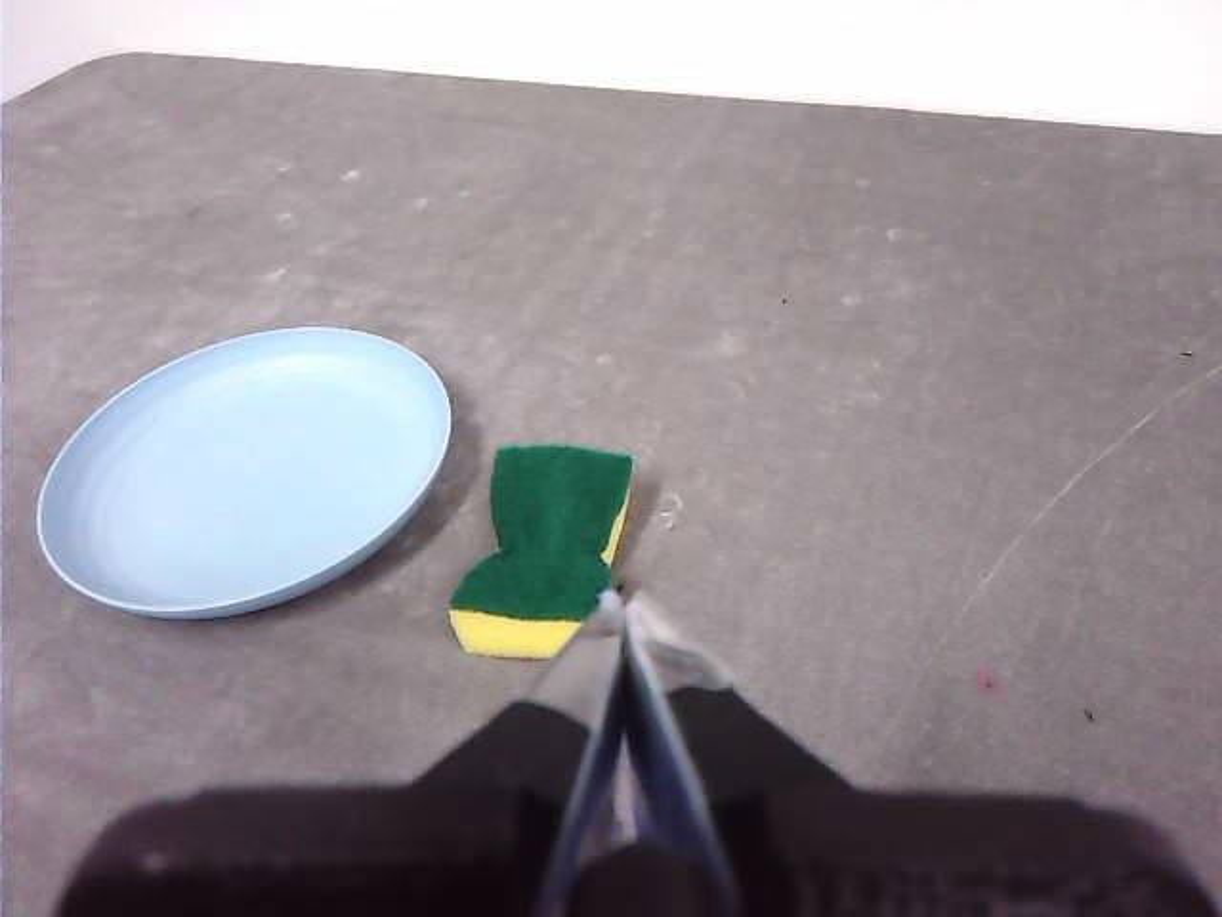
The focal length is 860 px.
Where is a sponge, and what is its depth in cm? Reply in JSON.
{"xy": [524, 600], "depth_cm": 35.2}
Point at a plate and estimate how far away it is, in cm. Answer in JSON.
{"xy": [264, 459], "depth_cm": 45.6}
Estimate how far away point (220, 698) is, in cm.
36.7
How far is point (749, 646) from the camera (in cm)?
36.9
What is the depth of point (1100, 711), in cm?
33.9
